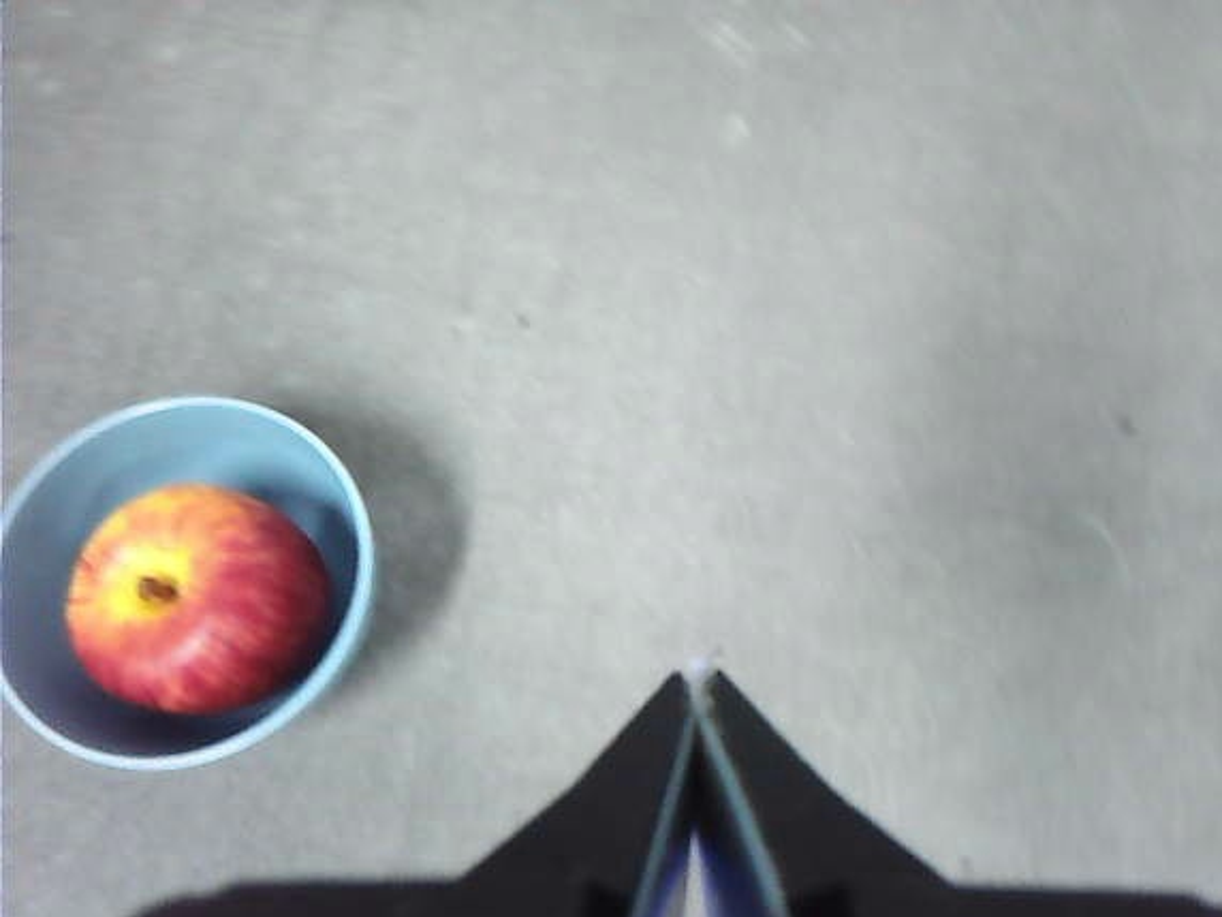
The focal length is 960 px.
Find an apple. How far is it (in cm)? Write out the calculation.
Position in the image: (197, 597)
Edge pixels: (171, 710), (226, 490)
Size in pixels = √((226 − 171)² + (710 − 490)²) = 227 px
Physical size ≈ 6.9 cm
Depth = focal length × physical size ÷ size in pixels = 960 × 6.9 ÷ 227 = 29.2 cm
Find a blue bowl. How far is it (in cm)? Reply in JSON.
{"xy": [229, 443], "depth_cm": 34.3}
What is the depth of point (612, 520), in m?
0.374
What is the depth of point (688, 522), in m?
0.374
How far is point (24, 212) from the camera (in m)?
0.400
